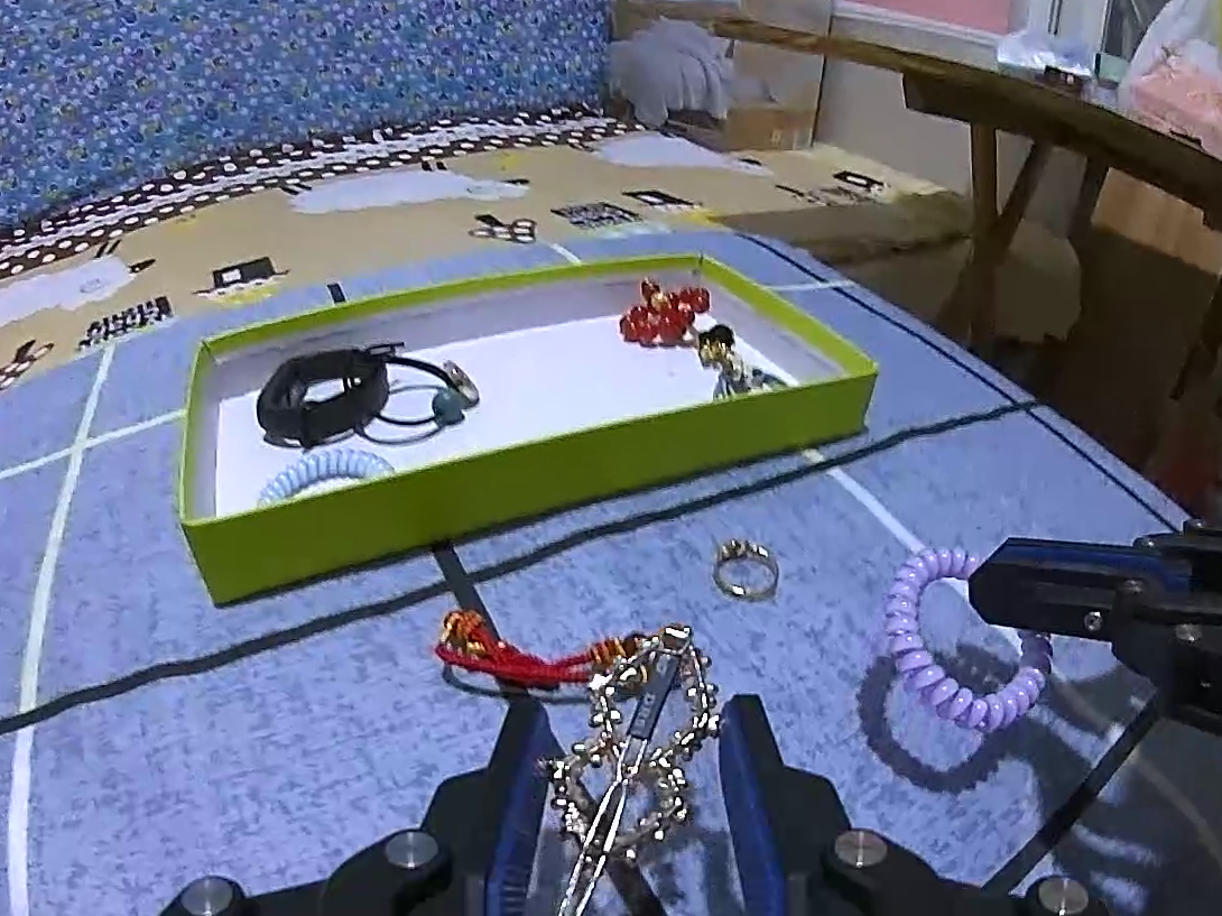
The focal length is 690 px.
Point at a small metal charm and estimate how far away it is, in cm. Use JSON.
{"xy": [668, 656], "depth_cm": 13.0}
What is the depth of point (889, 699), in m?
0.19
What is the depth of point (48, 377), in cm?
30.8
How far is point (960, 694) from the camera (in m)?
0.15
